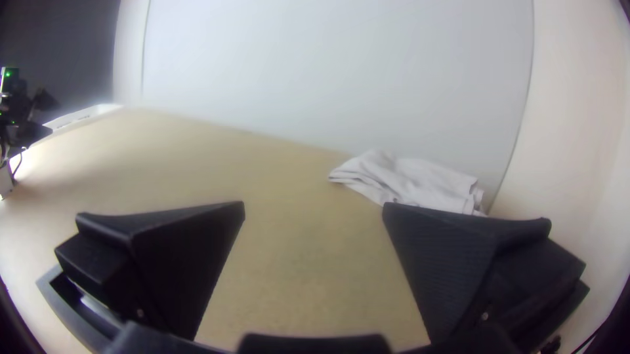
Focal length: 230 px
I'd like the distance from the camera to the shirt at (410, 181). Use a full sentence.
Relative to the camera, the shirt at (410, 181) sits at a depth of 35.4 cm.
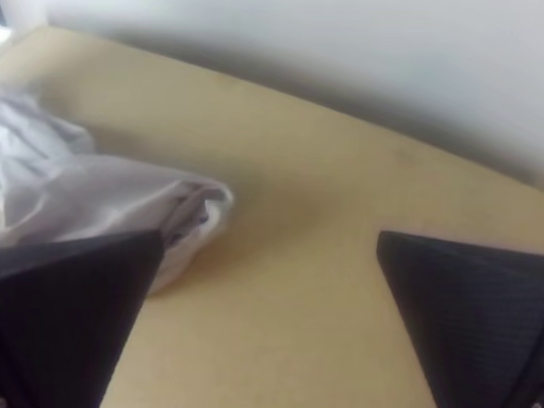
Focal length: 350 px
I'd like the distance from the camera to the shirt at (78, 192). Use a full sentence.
Relative to the camera, the shirt at (78, 192) sits at a depth of 32.0 cm.
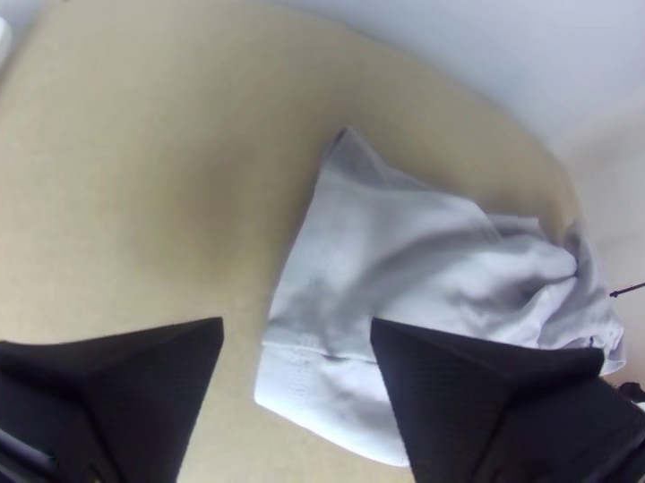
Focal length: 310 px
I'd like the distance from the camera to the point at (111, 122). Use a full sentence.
Relative to the camera, the point at (111, 122) sits at a depth of 13.5 cm.
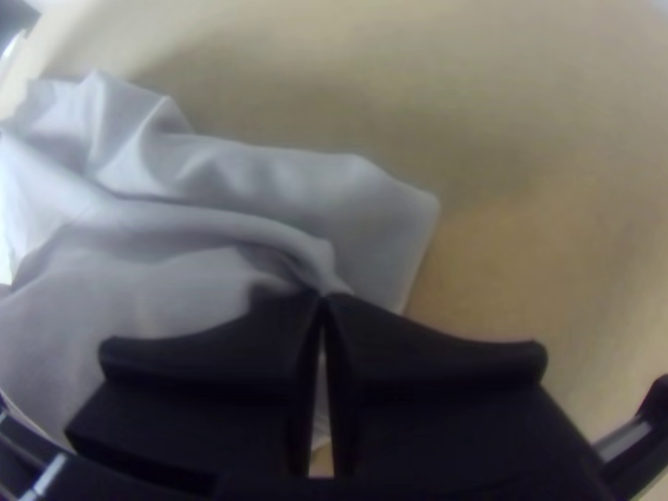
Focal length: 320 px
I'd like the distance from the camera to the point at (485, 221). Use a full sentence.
Relative to the camera, the point at (485, 221) sits at a depth of 12.8 cm.
